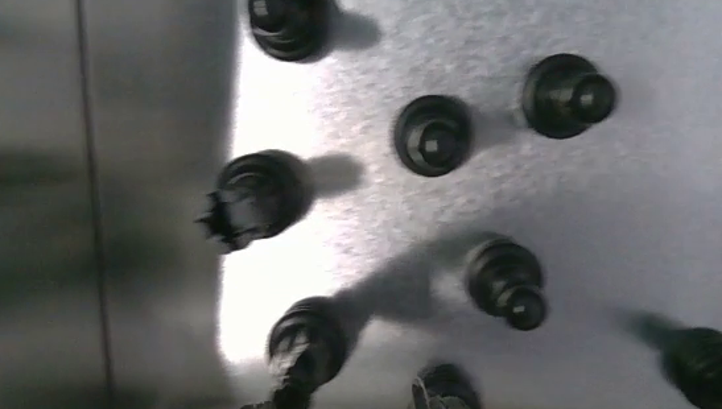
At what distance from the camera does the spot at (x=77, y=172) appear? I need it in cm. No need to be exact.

Somewhere near 12 cm.

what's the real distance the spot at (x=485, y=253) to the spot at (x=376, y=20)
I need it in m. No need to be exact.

0.05 m or so.

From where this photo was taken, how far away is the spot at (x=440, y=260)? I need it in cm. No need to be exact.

12 cm from the camera.

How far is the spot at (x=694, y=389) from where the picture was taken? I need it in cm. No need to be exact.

12 cm, roughly.

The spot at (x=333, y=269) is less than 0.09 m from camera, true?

no

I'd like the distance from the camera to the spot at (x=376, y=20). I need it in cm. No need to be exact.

That's 11 cm.

